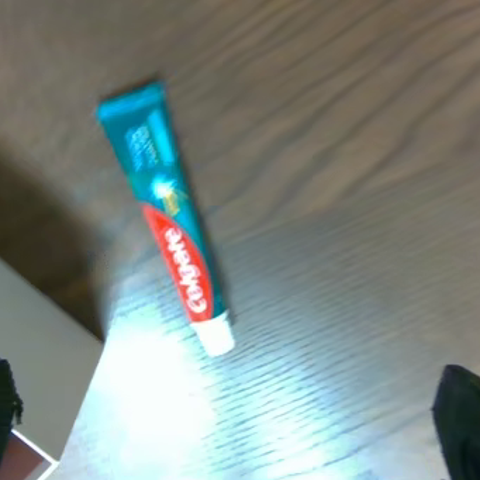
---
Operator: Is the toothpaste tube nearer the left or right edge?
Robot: Left
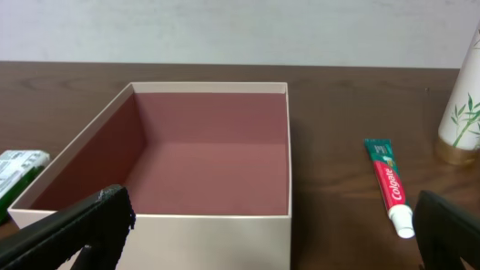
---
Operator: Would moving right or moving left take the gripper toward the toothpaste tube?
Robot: Right
